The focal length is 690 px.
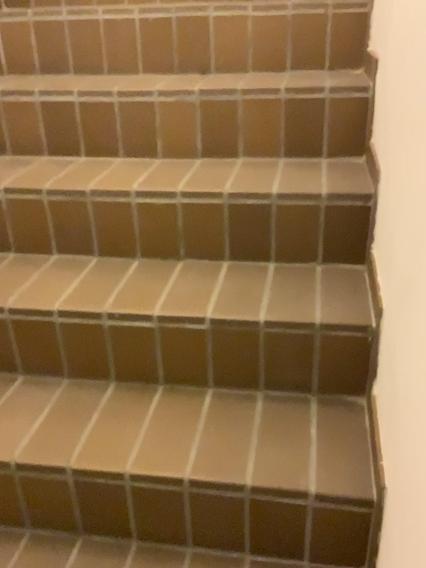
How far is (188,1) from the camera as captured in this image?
2.16m

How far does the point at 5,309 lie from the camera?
1443 millimetres

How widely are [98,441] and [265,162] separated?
0.81 metres

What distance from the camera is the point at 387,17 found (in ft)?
4.55

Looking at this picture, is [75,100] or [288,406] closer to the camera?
[288,406]

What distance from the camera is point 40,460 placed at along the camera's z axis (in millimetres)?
1235

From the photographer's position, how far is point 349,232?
1.54 metres

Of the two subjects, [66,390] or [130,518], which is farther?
[66,390]

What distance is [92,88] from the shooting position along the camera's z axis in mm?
1813

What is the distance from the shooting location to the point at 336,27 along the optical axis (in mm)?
1932

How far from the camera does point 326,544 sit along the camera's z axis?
1.20m

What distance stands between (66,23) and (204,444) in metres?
1.36

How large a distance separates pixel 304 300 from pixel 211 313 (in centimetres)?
19

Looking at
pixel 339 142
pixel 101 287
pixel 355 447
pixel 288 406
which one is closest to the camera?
pixel 355 447

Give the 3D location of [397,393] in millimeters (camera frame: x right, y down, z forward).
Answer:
(265, 158, 1007)

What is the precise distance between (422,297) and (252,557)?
2.14ft

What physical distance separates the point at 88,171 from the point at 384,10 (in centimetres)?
76

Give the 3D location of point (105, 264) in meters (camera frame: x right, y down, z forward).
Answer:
(-0.25, -0.04, 1.60)

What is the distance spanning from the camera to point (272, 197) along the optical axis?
156 centimetres

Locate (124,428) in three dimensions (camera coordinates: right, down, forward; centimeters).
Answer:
(-17, 28, 132)

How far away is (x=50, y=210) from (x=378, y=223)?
77 cm

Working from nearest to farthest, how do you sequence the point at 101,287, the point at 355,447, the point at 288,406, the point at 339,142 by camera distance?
1. the point at 355,447
2. the point at 288,406
3. the point at 101,287
4. the point at 339,142

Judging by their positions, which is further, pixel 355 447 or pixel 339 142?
pixel 339 142
